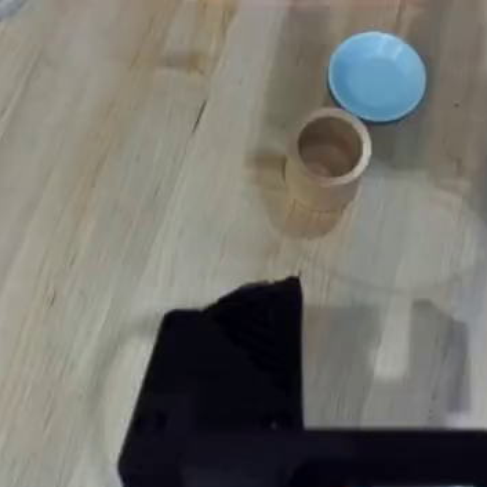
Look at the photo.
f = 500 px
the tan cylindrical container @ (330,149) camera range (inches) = 14.9
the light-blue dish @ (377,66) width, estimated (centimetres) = 7.8
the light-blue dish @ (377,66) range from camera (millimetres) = 411
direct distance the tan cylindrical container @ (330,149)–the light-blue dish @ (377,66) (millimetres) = 90
